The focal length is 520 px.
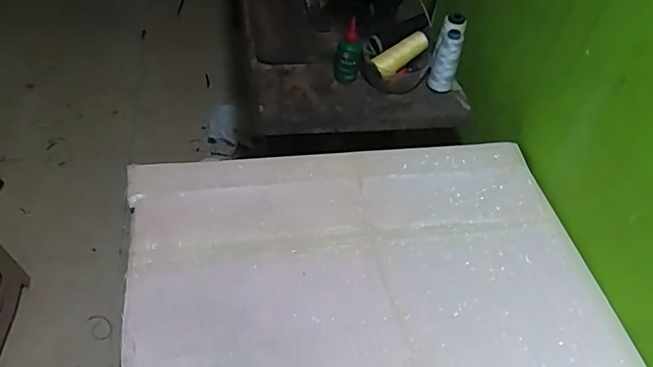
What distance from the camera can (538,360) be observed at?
0.628m

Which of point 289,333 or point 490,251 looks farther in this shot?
point 490,251

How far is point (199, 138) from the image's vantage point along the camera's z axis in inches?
78.39

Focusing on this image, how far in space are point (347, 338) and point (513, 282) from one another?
0.242 meters

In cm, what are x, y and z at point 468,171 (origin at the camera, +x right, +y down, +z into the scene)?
(22.3, -1.9, 82.3)

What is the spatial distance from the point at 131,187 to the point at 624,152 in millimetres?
661

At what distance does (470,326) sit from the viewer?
0.651 meters

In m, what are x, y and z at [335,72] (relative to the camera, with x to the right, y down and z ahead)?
(0.017, -0.205, 0.966)

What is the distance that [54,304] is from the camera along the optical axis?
1466mm

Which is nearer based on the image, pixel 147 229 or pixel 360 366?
pixel 360 366

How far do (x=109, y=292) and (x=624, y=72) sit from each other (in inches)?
53.85

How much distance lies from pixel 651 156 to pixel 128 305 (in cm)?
64.0

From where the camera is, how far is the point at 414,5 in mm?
1106

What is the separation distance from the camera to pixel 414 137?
89.2 centimetres

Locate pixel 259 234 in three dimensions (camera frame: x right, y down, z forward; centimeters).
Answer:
(-9.2, 6.9, 72.0)

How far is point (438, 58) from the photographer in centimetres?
93.2

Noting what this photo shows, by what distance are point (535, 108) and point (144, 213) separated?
0.634m

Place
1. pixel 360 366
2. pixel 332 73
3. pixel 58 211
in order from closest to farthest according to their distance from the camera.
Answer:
1. pixel 360 366
2. pixel 332 73
3. pixel 58 211

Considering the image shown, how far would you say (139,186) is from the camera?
0.753 metres

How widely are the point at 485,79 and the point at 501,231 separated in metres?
0.388

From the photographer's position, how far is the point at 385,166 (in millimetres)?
811

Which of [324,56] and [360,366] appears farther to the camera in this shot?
[324,56]

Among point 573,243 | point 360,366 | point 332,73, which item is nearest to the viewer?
point 360,366
